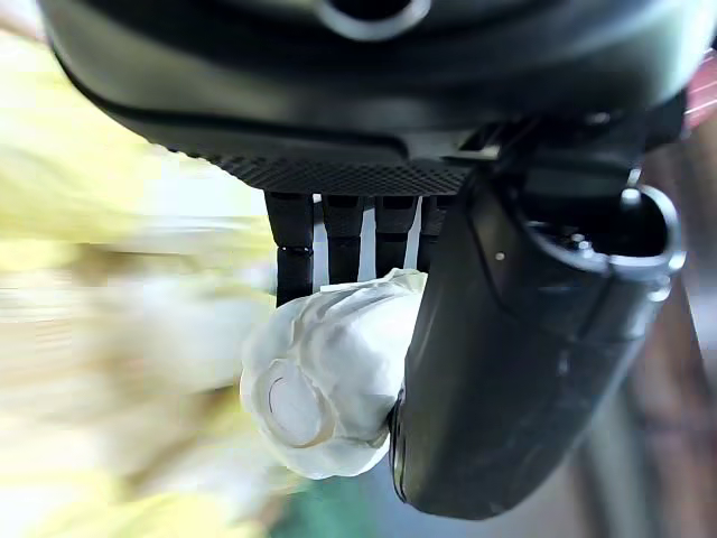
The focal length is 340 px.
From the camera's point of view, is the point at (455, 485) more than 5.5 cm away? Yes
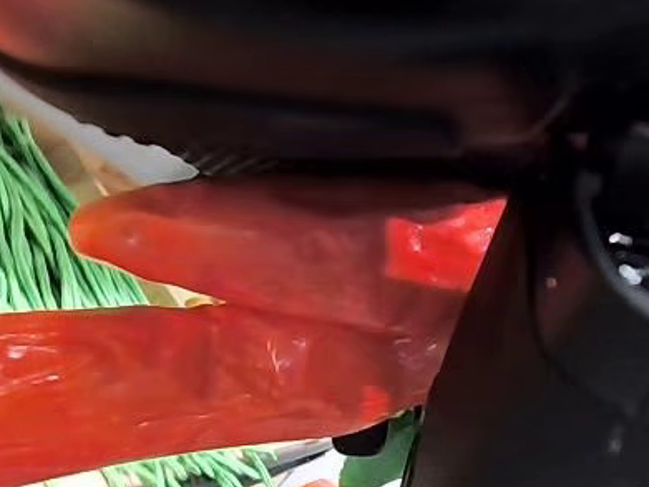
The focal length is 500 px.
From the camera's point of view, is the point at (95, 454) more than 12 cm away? No
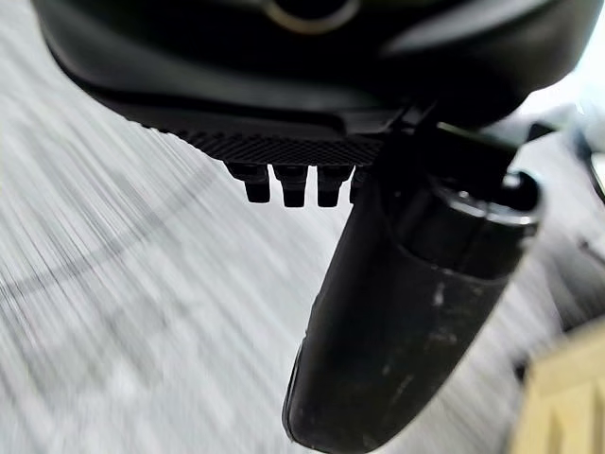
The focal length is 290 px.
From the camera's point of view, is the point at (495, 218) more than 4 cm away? Yes
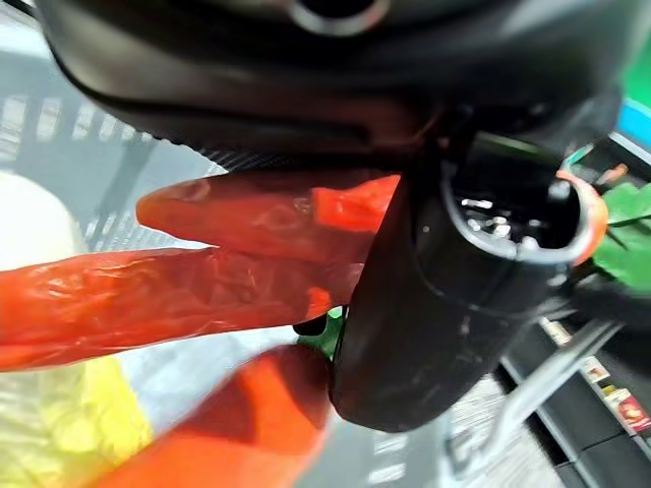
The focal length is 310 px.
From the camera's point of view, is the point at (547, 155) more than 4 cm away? Yes
